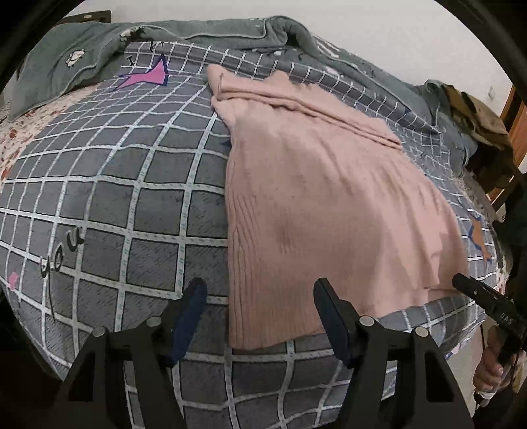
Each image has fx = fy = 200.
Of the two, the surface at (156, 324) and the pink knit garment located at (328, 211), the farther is the pink knit garment located at (328, 211).
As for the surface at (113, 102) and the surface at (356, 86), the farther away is the surface at (356, 86).
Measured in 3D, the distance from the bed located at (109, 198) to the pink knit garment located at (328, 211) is 17.3 cm.
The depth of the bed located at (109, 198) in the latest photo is 12.5 cm.
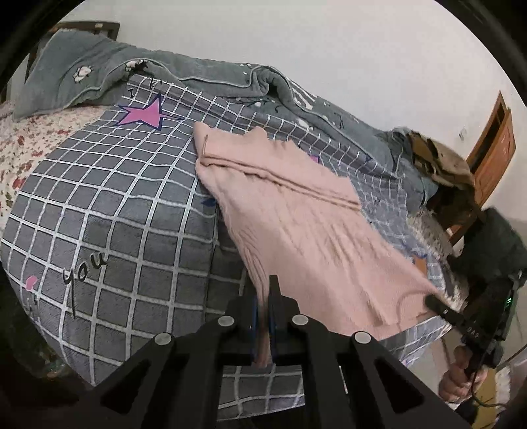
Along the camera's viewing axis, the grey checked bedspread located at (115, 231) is 18.7 cm out.
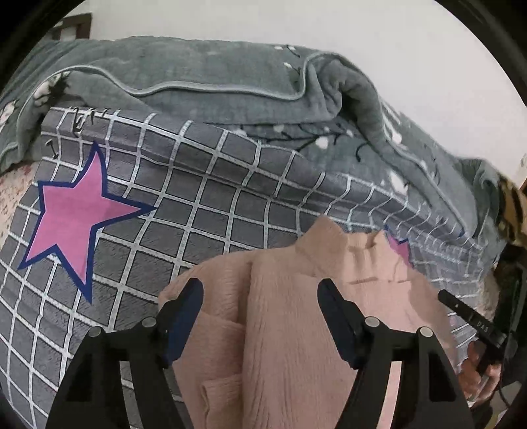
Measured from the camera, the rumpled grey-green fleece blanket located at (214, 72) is 20.5 cm away.
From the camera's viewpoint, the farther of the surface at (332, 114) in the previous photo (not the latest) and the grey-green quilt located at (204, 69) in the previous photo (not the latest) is the surface at (332, 114) in the previous photo (not the latest).
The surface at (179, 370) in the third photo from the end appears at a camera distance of 10.0 cm.
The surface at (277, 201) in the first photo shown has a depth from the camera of 14.2 cm.
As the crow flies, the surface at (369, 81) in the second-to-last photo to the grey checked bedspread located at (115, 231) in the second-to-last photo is 121.4 cm.
